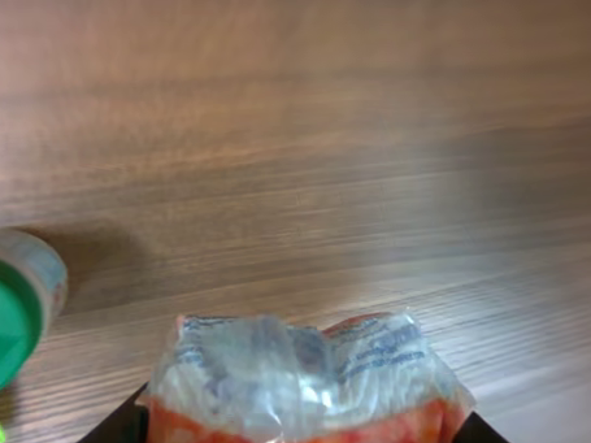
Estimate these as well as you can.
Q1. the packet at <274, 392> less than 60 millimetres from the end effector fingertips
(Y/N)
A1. Y.

